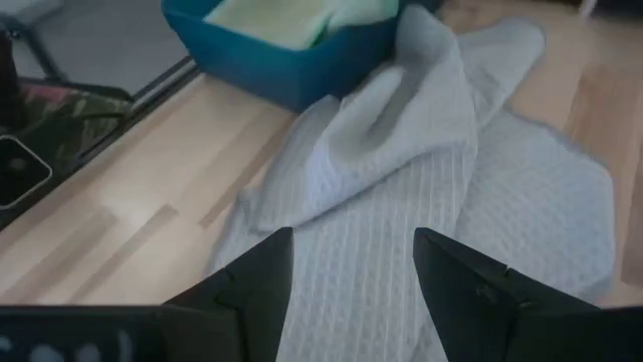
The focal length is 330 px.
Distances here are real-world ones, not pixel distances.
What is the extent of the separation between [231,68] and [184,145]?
0.262 ft

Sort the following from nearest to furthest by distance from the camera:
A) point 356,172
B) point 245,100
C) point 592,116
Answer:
point 356,172 → point 592,116 → point 245,100

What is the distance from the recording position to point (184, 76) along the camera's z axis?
33.4cm

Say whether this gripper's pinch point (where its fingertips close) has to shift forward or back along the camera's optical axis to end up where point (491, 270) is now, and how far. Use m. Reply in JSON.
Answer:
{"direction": "back", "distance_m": 0.037}

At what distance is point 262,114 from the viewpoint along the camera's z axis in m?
0.285

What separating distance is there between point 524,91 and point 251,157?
0.225m

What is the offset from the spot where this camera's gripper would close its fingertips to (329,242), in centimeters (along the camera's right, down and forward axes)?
(-0.6, 1.8, 9.1)

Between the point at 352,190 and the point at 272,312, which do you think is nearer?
the point at 272,312

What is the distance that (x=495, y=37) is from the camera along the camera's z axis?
31.0 centimetres

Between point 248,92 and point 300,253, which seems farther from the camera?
point 248,92

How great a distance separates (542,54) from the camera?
0.286 m

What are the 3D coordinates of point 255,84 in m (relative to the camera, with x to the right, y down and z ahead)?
(-0.058, -0.085, 0.284)

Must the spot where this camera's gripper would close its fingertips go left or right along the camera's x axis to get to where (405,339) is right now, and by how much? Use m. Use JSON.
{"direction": "right", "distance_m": 0.031}

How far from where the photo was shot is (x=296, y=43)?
238mm

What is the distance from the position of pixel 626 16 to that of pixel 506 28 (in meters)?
0.105

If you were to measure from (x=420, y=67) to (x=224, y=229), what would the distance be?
0.201 m

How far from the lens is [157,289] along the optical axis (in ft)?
0.645

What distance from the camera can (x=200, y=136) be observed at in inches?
10.93

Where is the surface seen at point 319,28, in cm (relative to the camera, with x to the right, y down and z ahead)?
(-0.2, -11.1, 23.4)

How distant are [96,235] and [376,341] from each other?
0.201 meters

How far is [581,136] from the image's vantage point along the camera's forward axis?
0.226m

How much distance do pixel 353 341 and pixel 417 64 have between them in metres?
0.219

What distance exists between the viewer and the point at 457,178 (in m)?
0.213

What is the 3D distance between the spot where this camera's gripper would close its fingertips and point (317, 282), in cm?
8.7

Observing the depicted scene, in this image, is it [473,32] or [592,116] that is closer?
[592,116]

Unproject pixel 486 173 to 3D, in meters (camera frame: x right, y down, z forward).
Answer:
(0.110, -0.006, 0.217)

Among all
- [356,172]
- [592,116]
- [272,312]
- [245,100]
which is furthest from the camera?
[245,100]
